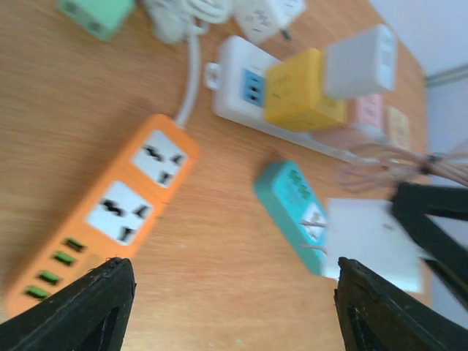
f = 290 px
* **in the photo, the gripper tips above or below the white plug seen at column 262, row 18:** below
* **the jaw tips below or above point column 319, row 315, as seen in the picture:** above
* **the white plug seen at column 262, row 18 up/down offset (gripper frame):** up 0.088 meters
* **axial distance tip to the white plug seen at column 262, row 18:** 0.269 meters
